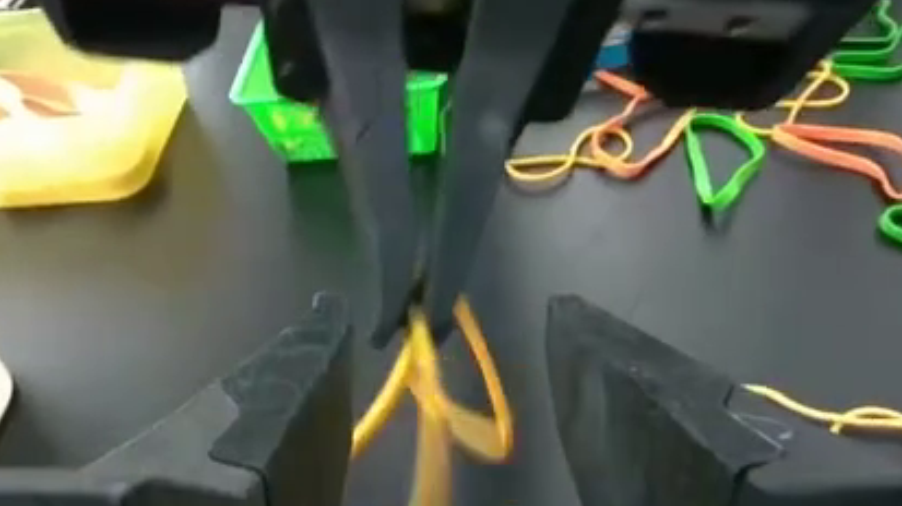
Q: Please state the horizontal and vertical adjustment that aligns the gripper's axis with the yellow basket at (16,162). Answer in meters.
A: Go 0.218 meters left and 0.058 meters down.
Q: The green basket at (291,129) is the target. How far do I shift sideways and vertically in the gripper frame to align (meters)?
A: You'd move 0.064 meters left and 0.039 meters down.
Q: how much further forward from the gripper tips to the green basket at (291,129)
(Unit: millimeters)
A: 276 millimeters from the fingertips.
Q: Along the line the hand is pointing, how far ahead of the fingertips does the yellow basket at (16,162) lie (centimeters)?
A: The yellow basket at (16,162): 27.7 centimeters.
